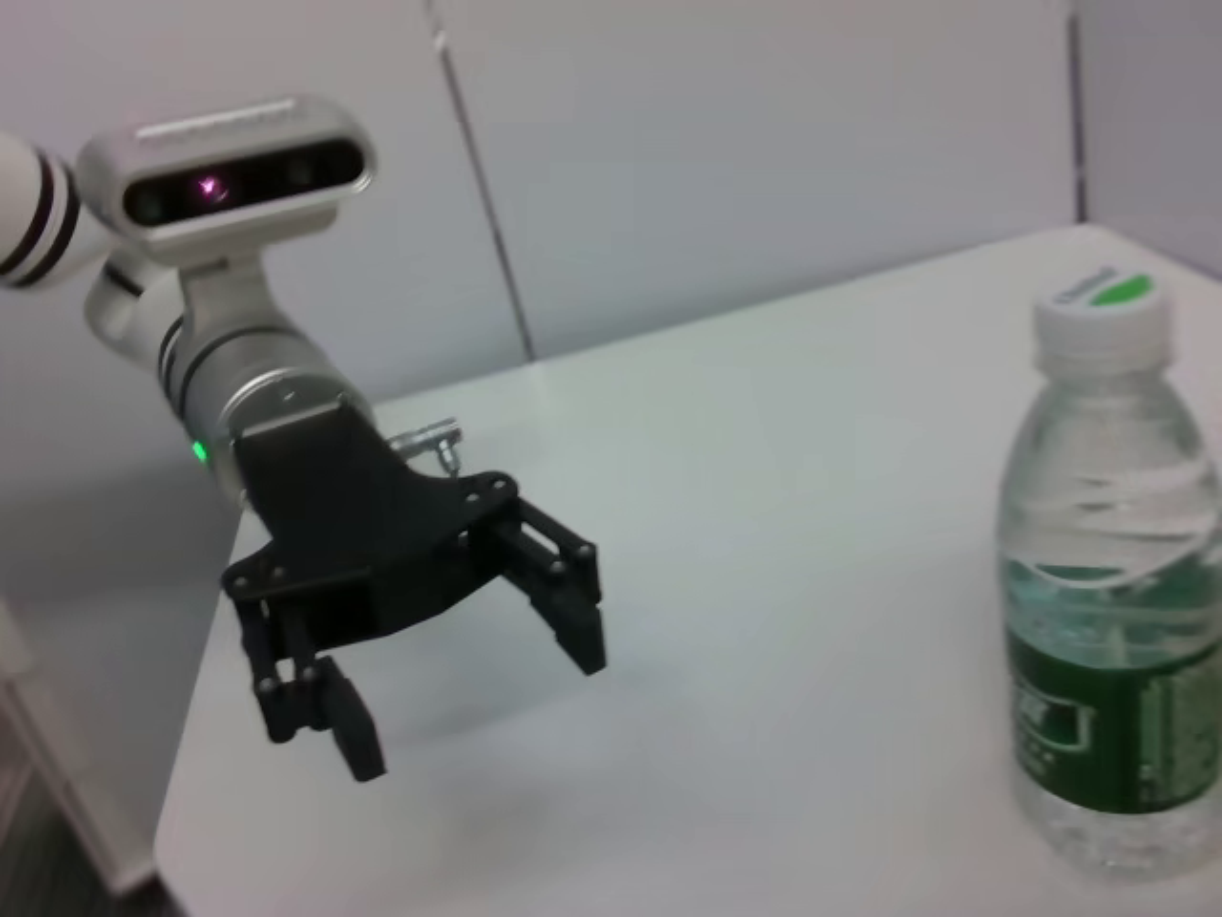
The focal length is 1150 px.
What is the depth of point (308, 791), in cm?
45.5
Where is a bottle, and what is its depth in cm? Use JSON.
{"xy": [1117, 650], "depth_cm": 30.4}
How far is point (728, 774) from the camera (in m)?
0.42
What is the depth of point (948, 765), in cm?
39.9
